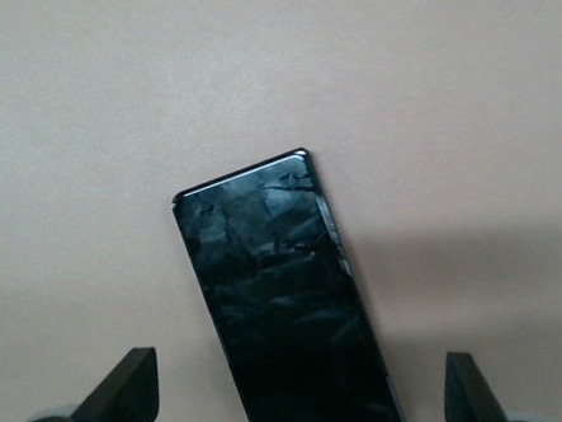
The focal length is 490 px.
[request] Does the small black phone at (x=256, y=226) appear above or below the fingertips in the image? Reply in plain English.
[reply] The small black phone at (x=256, y=226) appears above the fingertips in the image.
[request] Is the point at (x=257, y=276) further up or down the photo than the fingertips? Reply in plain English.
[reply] In the photo, the point at (x=257, y=276) appears further up.
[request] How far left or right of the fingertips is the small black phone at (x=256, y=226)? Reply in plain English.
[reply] Maybe 2.7 centimetres to the left.
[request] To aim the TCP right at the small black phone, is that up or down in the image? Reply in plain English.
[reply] Nudge it up.
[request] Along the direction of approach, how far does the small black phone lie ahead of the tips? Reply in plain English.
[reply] Roughly 7.7 centimetres ahead of the tips.
